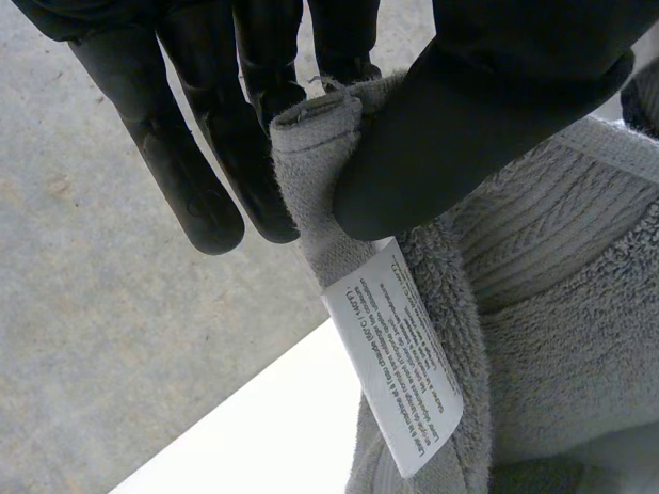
depth of the surface at x=272, y=432
About 0.494 metres.
How far is the surface at x=269, y=387 from where the picture was taken?
About 0.622 metres.
For this image, determine the depth of the surface at x=12, y=367.
About 0.579 metres.
